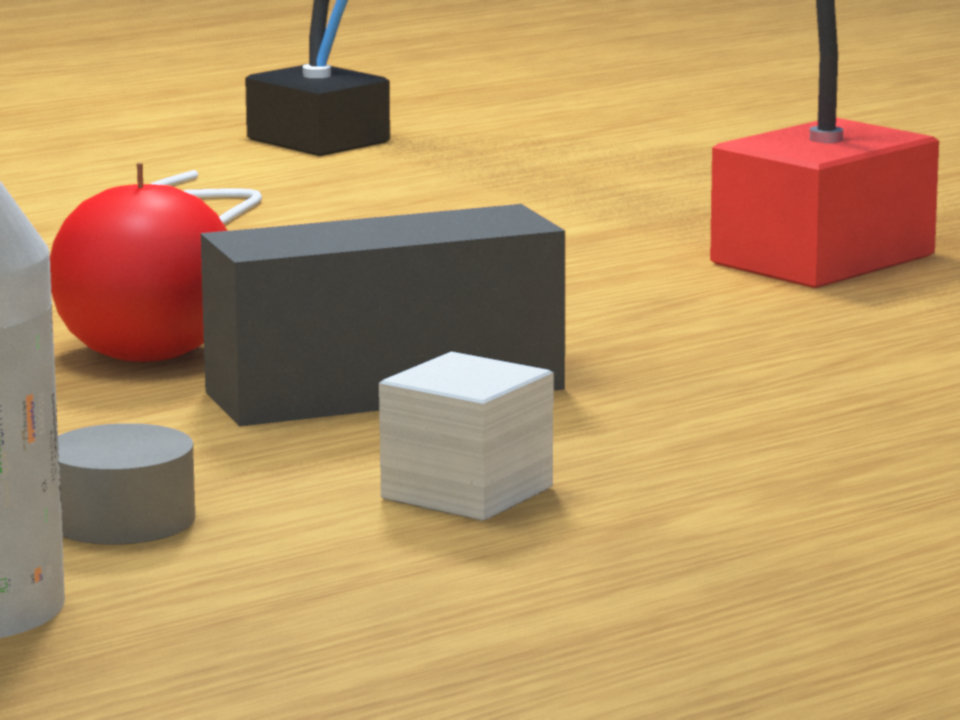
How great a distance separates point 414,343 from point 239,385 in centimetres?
7.2

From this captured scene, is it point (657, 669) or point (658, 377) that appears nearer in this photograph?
point (657, 669)

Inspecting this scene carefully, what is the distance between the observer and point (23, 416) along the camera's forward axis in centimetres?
97.7

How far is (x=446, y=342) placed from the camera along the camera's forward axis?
122.1 centimetres

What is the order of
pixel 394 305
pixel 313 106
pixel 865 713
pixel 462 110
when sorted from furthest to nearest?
pixel 462 110, pixel 313 106, pixel 394 305, pixel 865 713

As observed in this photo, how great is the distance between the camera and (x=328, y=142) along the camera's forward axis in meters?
1.650

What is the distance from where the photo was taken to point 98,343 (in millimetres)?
1264

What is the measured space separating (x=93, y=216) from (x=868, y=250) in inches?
14.38

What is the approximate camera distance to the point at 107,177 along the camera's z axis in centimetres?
160.6

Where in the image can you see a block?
(375, 305)

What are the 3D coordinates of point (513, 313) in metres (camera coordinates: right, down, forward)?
(0.013, -0.018, 1.228)

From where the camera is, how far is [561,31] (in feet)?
6.545

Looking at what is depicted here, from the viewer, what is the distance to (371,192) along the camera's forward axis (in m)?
1.571

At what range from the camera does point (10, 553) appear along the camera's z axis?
984mm

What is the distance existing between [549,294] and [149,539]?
0.229 metres

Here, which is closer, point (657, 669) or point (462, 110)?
point (657, 669)

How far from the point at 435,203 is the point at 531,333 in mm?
325

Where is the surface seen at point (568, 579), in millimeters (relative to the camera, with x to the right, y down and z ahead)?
(30, 73, 1038)
